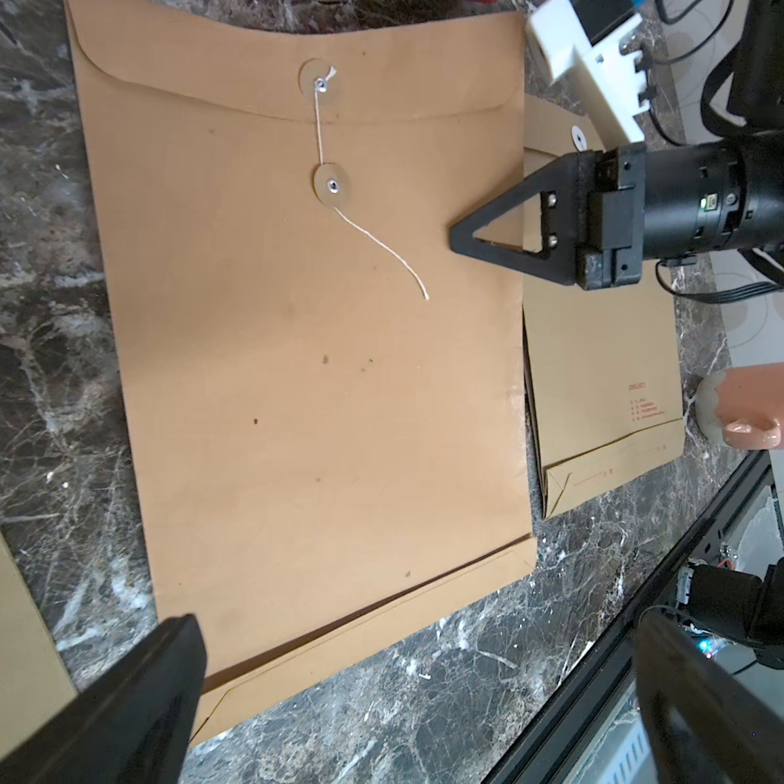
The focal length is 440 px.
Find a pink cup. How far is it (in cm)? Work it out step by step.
Pixel: (764, 406)
Endpoints: (755, 365), (755, 450)
Size in the image = 450 - 365 = 85 px
Physical size ≈ 9.0 cm
Distance from the camera = focal length · physical size / size in the image = 440 · 9.0 / 85 = 46.6 cm
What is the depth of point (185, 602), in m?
0.206
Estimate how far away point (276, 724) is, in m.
0.230
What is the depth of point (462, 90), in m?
0.285
